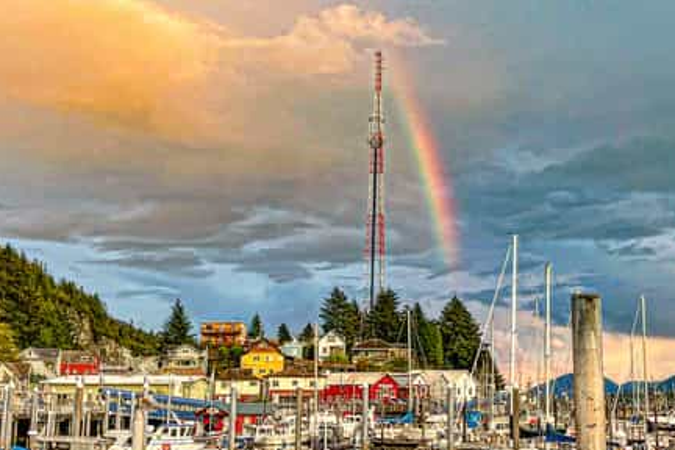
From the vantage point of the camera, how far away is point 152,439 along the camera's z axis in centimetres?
7883

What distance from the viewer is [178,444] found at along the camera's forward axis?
77258 mm

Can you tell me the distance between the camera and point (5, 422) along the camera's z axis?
80.9m

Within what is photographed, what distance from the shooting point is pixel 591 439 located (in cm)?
1625

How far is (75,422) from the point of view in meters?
81.4
